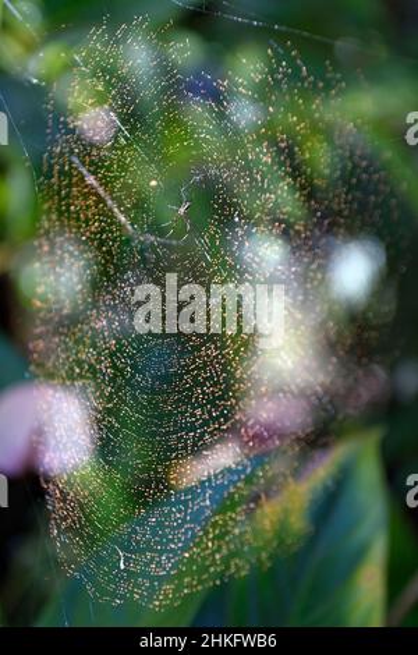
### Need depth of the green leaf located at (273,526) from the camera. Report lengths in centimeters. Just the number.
67.8

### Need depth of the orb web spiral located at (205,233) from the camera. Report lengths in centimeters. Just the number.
57.4

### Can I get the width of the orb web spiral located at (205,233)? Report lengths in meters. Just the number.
0.146

